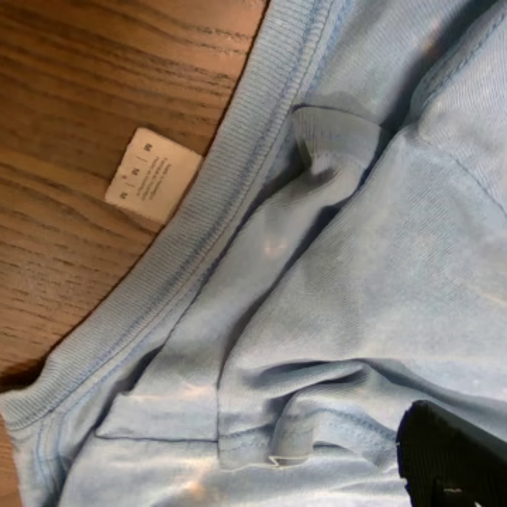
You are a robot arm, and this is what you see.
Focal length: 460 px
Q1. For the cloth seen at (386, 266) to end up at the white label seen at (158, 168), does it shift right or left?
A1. left

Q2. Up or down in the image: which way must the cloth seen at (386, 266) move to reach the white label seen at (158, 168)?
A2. up

